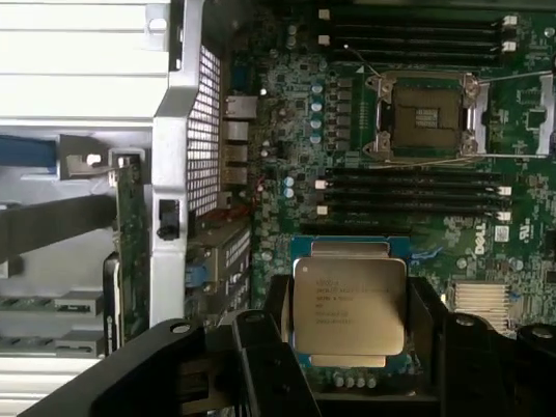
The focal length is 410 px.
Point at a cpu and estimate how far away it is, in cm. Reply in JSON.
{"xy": [349, 306], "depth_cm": 14.0}
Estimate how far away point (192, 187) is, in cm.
22.8
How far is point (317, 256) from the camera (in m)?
0.14
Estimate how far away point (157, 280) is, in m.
0.20
